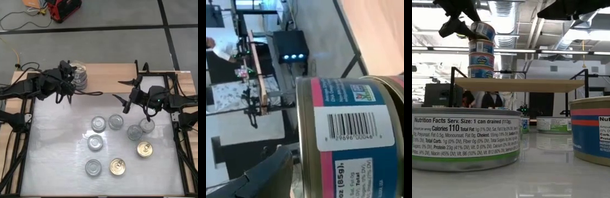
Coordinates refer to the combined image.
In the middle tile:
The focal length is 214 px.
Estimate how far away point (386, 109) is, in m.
0.10
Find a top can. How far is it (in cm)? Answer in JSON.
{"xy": [348, 152], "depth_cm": 8.6}
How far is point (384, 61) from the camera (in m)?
0.29
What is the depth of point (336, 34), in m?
2.18
